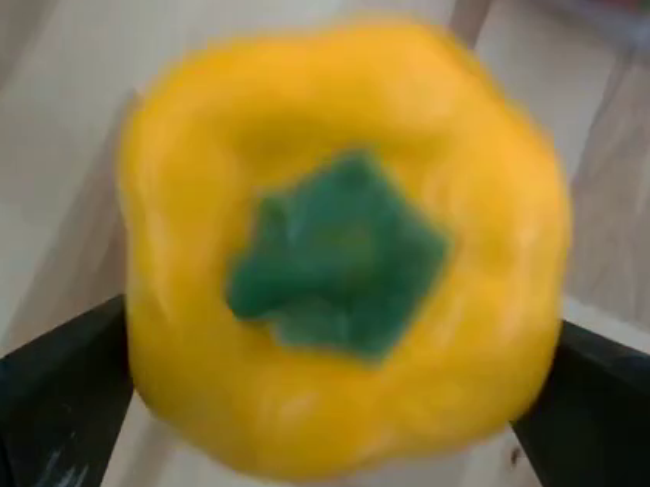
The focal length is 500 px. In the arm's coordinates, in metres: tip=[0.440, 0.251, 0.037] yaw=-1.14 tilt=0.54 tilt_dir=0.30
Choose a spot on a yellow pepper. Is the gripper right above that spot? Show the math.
Yellow pepper: pixel (344, 187)
Where the gripper would land: (313, 318)
Offset right in the image ~ -0.005 m, ignoring height (the point only appears right of the landing spot because of the viewpoint)
Offset up in the image ~ 0.016 m
Image right, in the arm's axes = (cos(yaw), sin(yaw)) = (cos(-1.14), sin(-1.14)) = (0.418, -0.909)
Image up, in the arm's axes = (-sin(yaw), cos(yaw)) = (0.909, 0.418)
Move = offset right * image right + offset up * image up = -0.005 * (0.418, -0.909) + 0.016 * (0.909, 0.418) = (0.012, 0.011) m
Target = tip + move = (0.440, 0.251) + (0.012, 0.011) = (0.452, 0.262) m
Length of the move = sqrt(0.012**2 + 0.011**2) = 0.016 m
Lined up (within 0.02 m)? 0.016 < 0.02, so yes
